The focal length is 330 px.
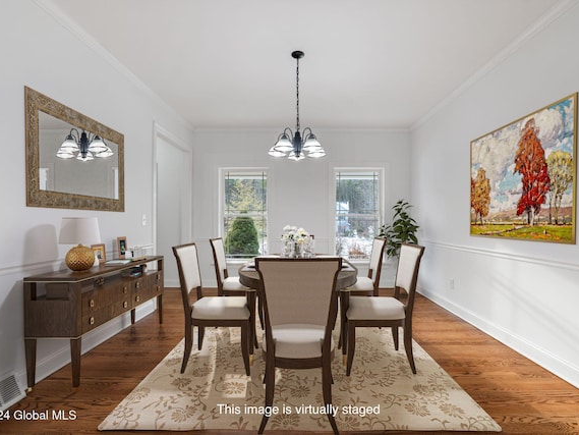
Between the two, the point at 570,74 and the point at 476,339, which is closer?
the point at 570,74

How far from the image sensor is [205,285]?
5890 mm

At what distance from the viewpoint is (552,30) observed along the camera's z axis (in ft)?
8.48

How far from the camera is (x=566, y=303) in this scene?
8.08 feet

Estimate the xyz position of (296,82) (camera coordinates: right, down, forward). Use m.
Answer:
(0.09, -1.57, 3.82)

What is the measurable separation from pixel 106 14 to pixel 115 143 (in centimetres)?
123

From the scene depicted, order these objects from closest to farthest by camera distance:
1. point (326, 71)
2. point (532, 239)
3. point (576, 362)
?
1. point (576, 362)
2. point (532, 239)
3. point (326, 71)

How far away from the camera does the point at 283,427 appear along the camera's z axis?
1925mm

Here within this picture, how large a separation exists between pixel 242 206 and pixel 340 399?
4.21m

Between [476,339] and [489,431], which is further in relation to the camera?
[476,339]

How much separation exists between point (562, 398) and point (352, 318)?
1.47m

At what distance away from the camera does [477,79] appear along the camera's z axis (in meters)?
3.64

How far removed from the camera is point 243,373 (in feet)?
8.52

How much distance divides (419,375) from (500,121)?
2569 millimetres

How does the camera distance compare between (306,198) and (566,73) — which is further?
(306,198)

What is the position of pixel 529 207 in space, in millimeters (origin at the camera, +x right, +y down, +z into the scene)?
(2120, -90, 2844)

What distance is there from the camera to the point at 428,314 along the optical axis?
13.5 ft

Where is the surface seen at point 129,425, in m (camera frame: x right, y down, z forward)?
(-0.93, 1.21, 1.94)

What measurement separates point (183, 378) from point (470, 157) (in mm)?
3744

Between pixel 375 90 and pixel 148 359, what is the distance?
3829 mm

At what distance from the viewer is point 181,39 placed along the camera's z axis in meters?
2.97

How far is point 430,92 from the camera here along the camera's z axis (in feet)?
13.6

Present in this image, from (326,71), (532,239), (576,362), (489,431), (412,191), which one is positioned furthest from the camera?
(412,191)
